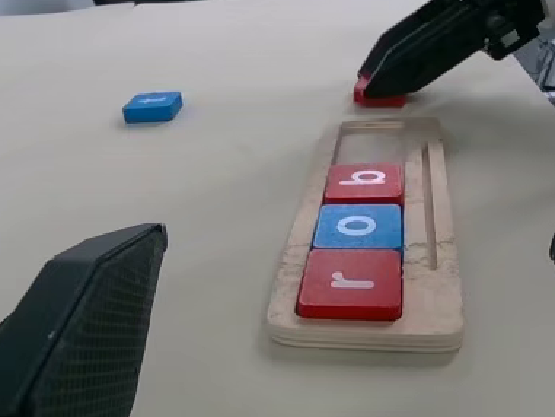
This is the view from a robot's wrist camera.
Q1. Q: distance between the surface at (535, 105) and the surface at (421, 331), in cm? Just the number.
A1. 20.0

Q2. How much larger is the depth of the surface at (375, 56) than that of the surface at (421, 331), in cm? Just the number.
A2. 16.6

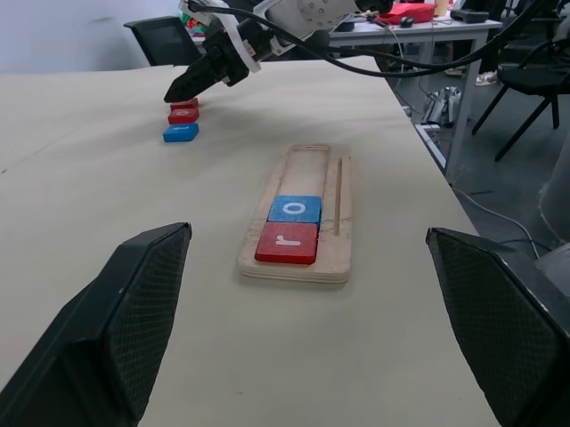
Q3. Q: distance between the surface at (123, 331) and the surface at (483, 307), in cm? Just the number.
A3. 7.3

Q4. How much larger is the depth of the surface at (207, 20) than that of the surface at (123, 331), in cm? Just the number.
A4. 30.9

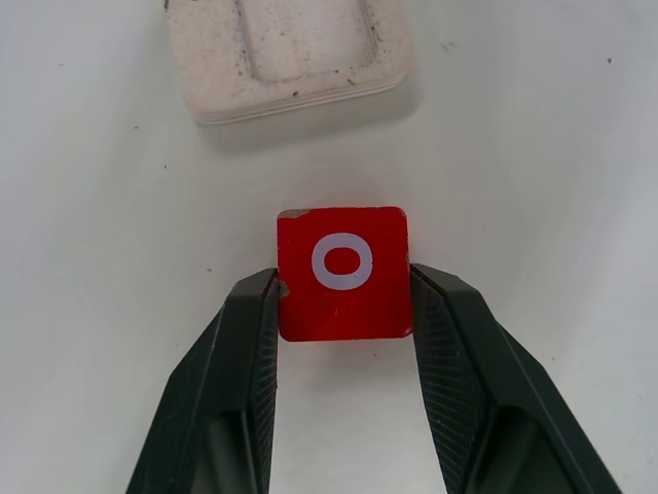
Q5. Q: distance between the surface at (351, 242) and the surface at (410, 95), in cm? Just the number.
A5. 4.5

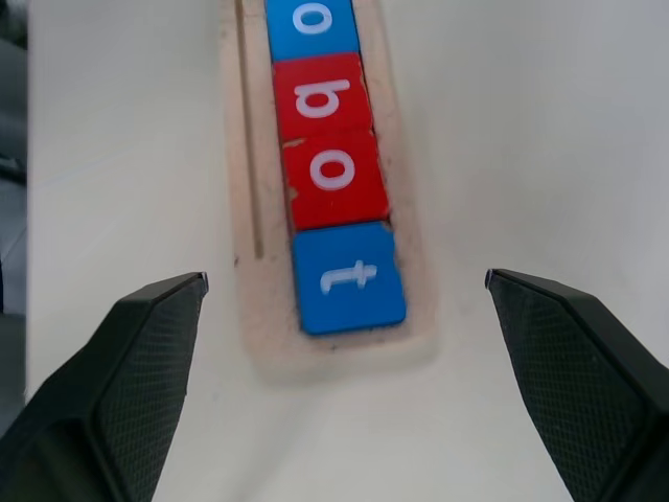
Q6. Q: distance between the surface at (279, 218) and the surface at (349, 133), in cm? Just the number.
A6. 3.9

